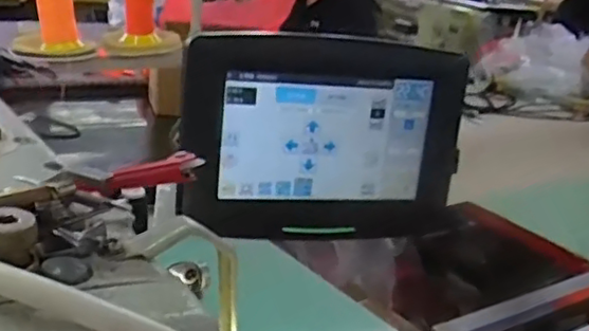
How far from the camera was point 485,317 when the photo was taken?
1294mm

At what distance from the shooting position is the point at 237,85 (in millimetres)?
441

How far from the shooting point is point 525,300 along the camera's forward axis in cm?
127.9

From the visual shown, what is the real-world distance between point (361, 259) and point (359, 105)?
86.3 cm

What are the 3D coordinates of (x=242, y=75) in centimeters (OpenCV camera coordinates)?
(-3.6, -5.8, 44.4)

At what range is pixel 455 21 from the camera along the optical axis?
241.2 centimetres

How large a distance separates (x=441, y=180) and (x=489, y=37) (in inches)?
87.59

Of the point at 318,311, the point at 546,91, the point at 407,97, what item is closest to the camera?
the point at 407,97

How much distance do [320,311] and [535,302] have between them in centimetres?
64.7

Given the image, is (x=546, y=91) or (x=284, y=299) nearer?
(x=284, y=299)

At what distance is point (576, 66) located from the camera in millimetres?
2464

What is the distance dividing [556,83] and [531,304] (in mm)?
1027

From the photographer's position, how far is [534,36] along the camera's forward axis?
2.58m

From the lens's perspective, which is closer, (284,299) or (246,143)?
(246,143)

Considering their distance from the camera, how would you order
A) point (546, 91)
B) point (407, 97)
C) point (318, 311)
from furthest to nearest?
point (546, 91) > point (318, 311) > point (407, 97)

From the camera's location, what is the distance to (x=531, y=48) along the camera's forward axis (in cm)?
258.5

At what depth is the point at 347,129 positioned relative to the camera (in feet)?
1.56

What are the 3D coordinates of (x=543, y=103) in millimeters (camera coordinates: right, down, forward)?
(726, -176, 2133)

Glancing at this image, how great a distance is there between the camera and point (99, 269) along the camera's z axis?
0.20 m

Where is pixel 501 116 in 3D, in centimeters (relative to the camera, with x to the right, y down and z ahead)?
(54.0, -12.1, 188.8)

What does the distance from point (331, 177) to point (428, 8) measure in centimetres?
214.1

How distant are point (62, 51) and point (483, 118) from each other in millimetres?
1335
